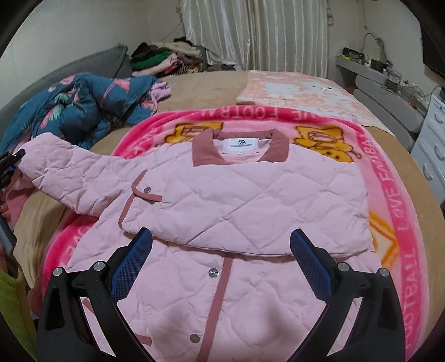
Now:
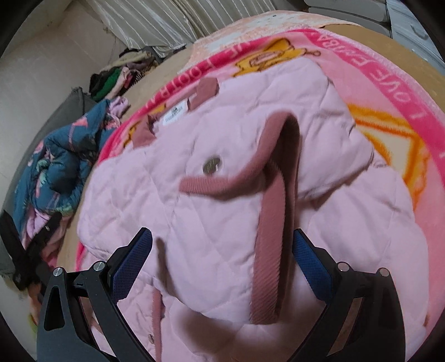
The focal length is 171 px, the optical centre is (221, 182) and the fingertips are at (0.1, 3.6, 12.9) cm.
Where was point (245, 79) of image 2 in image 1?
[311, 156]
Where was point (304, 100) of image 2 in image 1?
[353, 203]
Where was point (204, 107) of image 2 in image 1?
[287, 165]
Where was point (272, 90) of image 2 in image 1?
[337, 185]
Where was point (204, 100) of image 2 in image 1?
[282, 156]
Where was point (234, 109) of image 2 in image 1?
[313, 184]
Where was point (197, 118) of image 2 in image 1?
[280, 171]
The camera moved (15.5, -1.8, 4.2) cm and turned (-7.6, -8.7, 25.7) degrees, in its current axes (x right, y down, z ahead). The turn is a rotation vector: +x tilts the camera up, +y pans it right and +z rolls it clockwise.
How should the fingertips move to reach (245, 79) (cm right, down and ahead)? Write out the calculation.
Match in image 1: (311, 156)
Lens distortion: too large to triangulate
Depth by eye ≈ 25.4 cm
Right of the camera ≈ 4.1 cm
Down from the camera ≈ -17.7 cm
From the fingertips = (right, down, depth) − fingertips = (4.1, -17.7, 25.4) − (0.1, 3.6, 12.9) = (4.0, -21.3, 12.5) cm
Would the fingertips close on that exact spot? no
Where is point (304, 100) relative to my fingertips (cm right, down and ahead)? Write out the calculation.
Match in image 1: (353, 203)
Lens distortion: too large to triangulate
Depth by eye ≈ 14.1 cm
Right of the camera ≈ 8.2 cm
Down from the camera ≈ -8.1 cm
From the fingertips = (right, down, depth) − fingertips = (8.2, -8.1, 14.1) − (0.1, 3.6, 12.9) = (8.1, -11.7, 1.2) cm
Would the fingertips close on that exact spot? no
